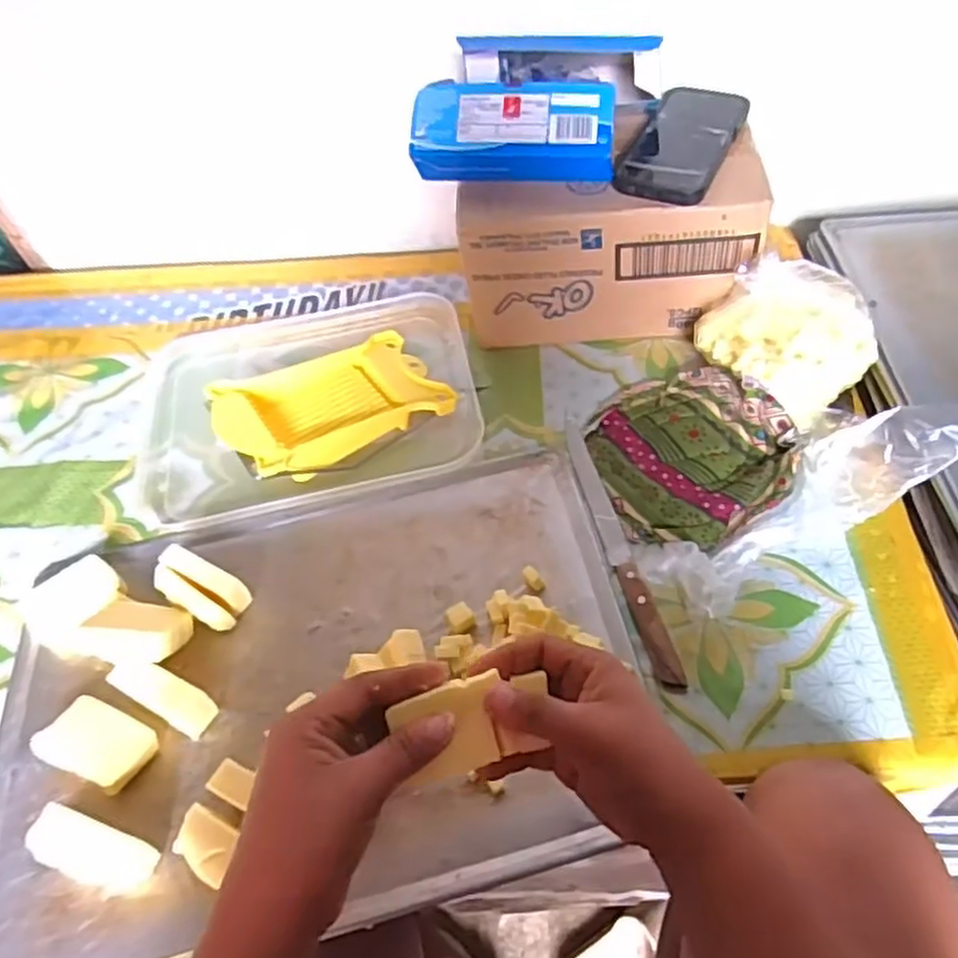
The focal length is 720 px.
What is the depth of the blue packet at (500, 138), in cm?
63.6
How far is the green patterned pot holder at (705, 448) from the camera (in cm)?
63.2
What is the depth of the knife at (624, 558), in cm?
59.6
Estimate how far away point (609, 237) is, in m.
0.648
